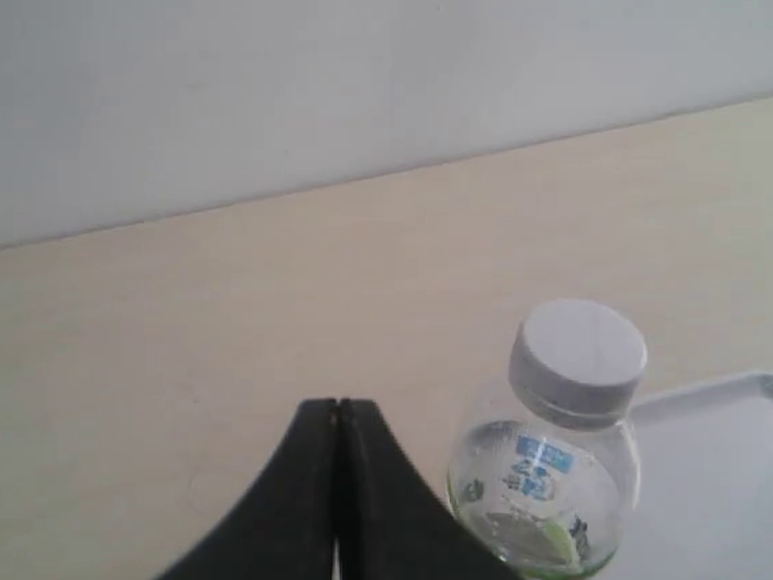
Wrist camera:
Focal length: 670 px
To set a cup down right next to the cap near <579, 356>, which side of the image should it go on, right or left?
right
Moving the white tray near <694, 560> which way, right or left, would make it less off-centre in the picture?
left
